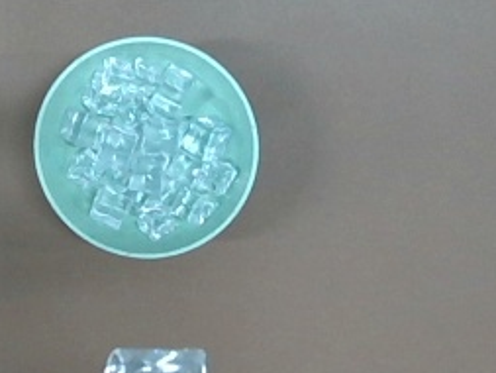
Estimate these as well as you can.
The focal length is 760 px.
need width of the bowl located at x=214, y=95
13.4 cm
Along the viewing direction, how far away is the bowl located at x=214, y=95?
48.4 cm
